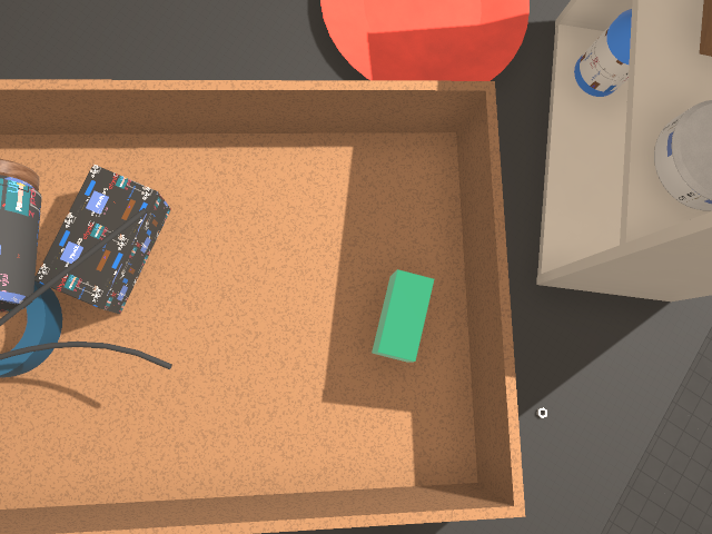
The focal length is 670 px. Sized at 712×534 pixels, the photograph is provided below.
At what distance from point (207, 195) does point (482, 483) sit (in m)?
0.415

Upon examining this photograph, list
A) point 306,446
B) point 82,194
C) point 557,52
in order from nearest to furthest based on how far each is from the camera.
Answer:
1. point 82,194
2. point 306,446
3. point 557,52

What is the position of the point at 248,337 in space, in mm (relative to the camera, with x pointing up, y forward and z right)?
(-74, 696, -112)

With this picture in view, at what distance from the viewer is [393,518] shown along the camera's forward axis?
1.871 ft

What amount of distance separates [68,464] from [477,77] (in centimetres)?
59.3

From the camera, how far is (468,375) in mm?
712

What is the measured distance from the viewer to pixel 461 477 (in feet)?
2.282

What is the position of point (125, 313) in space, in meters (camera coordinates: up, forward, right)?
(-0.048, 0.688, -0.239)

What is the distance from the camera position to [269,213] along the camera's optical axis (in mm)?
717

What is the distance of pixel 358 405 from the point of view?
697mm

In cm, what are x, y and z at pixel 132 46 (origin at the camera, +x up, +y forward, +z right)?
(24.3, 73.3, -24.6)

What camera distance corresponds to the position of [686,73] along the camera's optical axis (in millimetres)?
569

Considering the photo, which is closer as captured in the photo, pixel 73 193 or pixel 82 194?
pixel 82 194

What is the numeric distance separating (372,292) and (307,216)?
0.353 feet

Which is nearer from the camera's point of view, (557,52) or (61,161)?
(61,161)

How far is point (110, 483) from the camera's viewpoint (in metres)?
0.663

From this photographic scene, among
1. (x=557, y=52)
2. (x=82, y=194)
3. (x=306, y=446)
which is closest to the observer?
(x=82, y=194)

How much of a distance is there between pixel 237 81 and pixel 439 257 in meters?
0.281

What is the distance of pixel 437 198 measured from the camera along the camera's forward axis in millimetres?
737

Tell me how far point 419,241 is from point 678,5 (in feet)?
1.070

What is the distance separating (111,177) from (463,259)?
371 millimetres

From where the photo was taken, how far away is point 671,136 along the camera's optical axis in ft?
1.734
